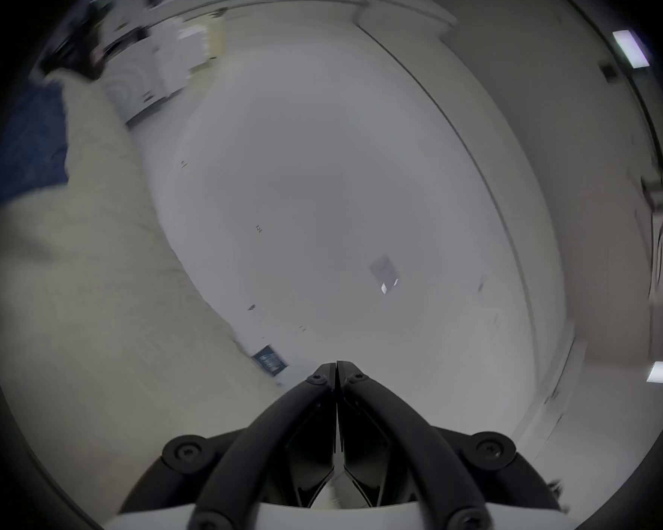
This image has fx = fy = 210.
Depth ordering question: the spot at column 316, row 322 in front of the spot at column 485, row 246 relative to the camera? Return a boolean.
true
Say which is nearer to the lens: the spot at column 381, row 176 or the spot at column 265, row 234.
the spot at column 265, row 234
Compute the depth of the spot at column 419, row 172 in camera coordinates.
1.48 meters
how far apart the spot at column 316, row 322 and the spot at column 381, row 176
1.06 meters
